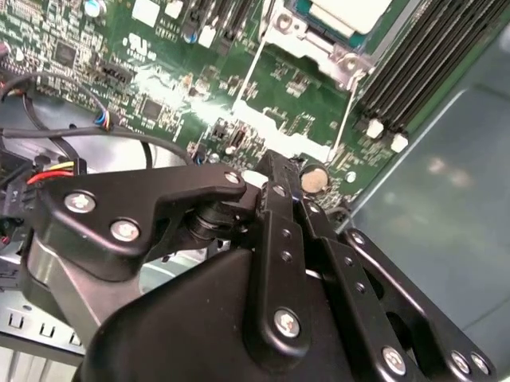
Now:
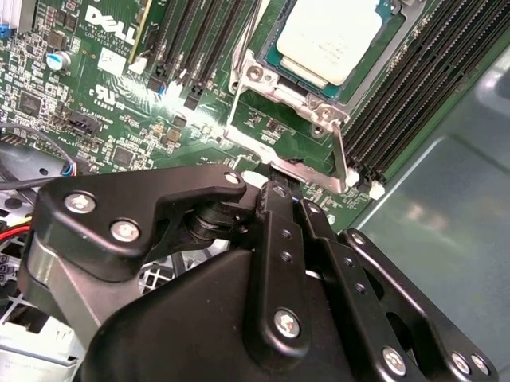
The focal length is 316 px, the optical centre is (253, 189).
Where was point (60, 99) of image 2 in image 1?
[95, 48]
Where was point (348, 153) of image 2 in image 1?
[372, 105]
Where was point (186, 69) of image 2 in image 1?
[218, 16]
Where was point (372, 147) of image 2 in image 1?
[395, 101]
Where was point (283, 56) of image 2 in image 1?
[312, 3]
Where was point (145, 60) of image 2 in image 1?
[180, 3]
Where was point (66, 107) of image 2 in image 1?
[100, 57]
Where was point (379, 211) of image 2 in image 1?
[398, 169]
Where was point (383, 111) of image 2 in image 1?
[407, 63]
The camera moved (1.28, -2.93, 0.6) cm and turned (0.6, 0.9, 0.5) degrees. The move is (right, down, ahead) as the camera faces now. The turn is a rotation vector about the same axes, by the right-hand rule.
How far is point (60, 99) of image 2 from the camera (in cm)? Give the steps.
Same point in image 1: (95, 48)
Lens distortion: small
Corrected for the turn = (95, 48) rotated by (-0.6, -0.9, -0.5) degrees = (88, 52)
Shift in y = 52 − 99 = -47 px
Pixels from centre = 52 − 189 = -137 px
Depth = (focal length × move down − pixels from centre × move ahead) ÷ shift = (316 × (-2.93) − (-137) × 0.6) ÷ (-47) = (-925.88 − (-82.2)) ÷ (-47) = -843.68 ÷ (-47) = 18.0 cm
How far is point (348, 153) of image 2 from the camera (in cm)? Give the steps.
Same point in image 1: (372, 105)
Lens distortion: small
Corrected for the turn = (372, 105) rotated by (-0.6, -0.9, -0.5) degrees = (365, 108)
Shift in y = 108 − 153 = -45 px
Pixels from centre = 108 − 189 = -81 px
Depth = (focal length × move down − pixels from centre × move ahead) ÷ shift = (316 × (-2.93) − (-81) × 0.6) ÷ (-45) = (-925.88 − (-48.6)) ÷ (-45) = -877.28 ÷ (-45) = 19.5 cm
